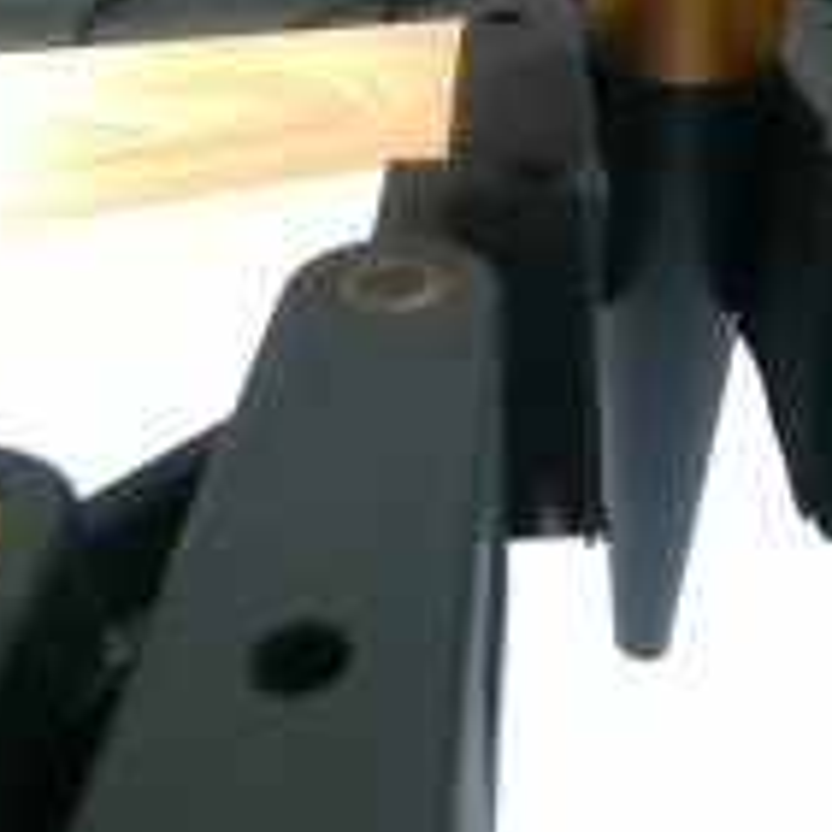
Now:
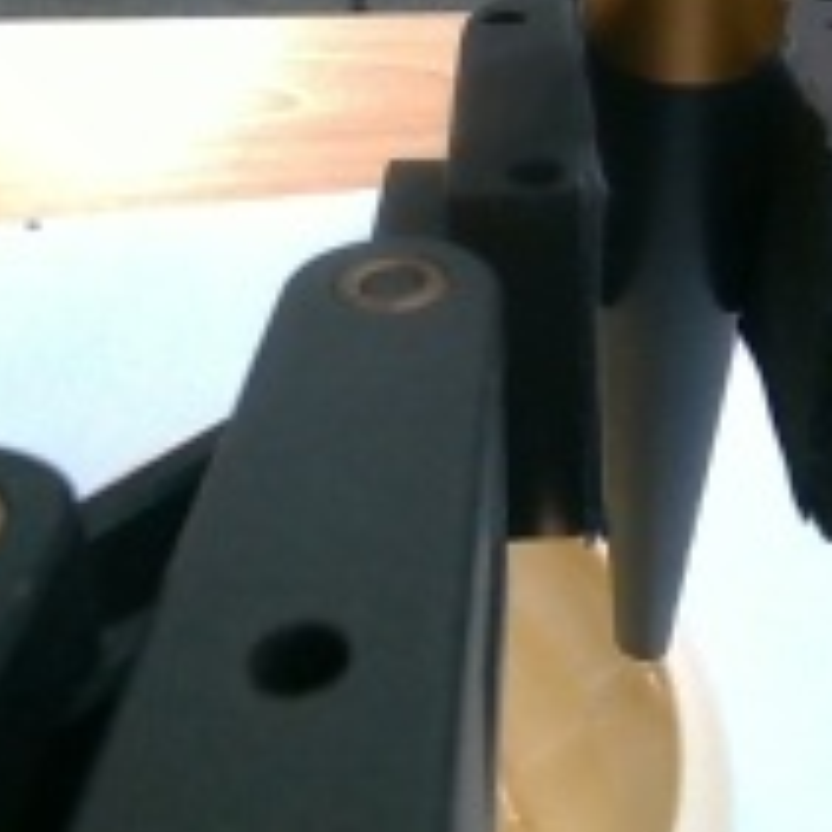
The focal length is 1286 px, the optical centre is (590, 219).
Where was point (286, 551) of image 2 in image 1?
on the gripper
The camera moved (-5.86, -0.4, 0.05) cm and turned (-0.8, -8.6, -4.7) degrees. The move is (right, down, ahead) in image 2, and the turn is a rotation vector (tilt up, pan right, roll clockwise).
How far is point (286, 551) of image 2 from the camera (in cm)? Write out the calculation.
Match in image 1: it moves with the camera, so can't triangulate
Estimated depth: about 5.6 cm
